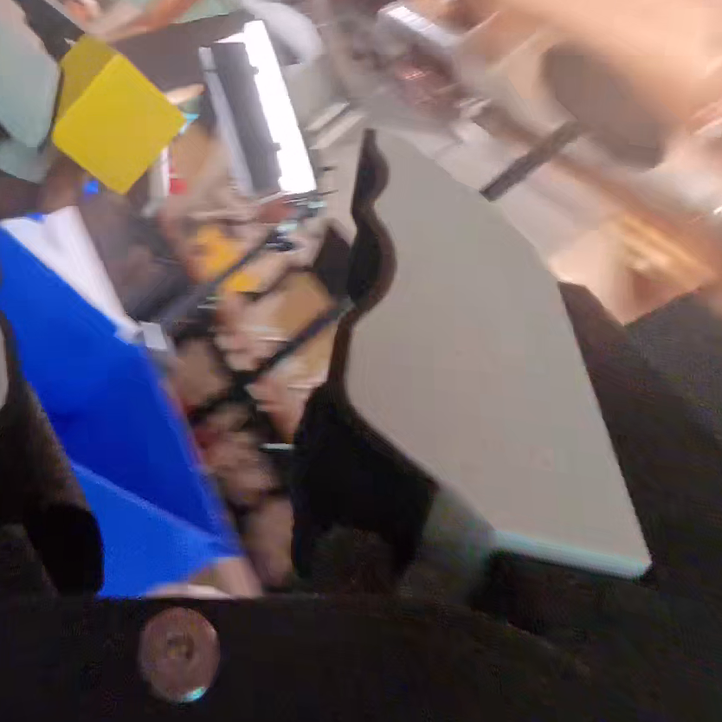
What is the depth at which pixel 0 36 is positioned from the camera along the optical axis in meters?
0.131

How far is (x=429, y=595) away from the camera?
80mm

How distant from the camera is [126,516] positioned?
43.1 centimetres

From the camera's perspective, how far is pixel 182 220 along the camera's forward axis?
282.3 cm

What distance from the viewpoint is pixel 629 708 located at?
0.063m

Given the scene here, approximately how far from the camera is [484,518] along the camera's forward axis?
73 millimetres

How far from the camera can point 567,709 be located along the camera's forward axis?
60 millimetres

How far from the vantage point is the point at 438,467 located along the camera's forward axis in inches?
3.00
